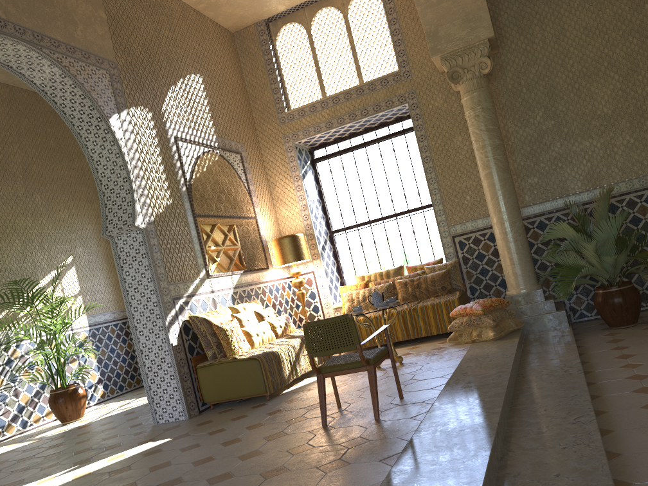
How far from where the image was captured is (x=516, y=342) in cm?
881

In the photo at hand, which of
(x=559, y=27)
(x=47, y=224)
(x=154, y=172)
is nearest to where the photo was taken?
(x=154, y=172)

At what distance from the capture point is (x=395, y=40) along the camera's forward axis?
12.6m

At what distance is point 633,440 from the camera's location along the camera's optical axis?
4.89 metres

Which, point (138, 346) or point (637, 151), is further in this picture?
point (637, 151)

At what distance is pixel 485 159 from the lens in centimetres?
1108

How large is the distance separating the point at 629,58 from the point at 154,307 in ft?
32.2

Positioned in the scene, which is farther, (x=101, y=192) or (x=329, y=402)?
(x=101, y=192)

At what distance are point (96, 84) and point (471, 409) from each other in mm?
7248

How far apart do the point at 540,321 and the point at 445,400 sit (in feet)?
16.0

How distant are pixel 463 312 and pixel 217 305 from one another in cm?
444

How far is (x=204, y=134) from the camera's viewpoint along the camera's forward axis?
37.9 ft

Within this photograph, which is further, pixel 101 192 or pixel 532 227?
pixel 532 227

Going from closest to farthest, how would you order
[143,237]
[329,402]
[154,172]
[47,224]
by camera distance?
[329,402]
[143,237]
[154,172]
[47,224]

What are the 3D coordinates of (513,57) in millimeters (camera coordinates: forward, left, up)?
(11733, -3837, 3737)

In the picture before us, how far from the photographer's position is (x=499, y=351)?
8.41 metres

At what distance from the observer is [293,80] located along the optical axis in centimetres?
1380

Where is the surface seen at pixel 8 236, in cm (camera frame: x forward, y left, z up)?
(1271, 703, 13)

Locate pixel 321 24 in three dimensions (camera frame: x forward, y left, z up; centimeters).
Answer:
(1350, 7, 505)

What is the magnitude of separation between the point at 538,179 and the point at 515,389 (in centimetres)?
603

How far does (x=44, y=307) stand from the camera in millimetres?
12727

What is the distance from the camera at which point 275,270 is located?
12946mm

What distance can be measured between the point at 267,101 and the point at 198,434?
28.1 feet
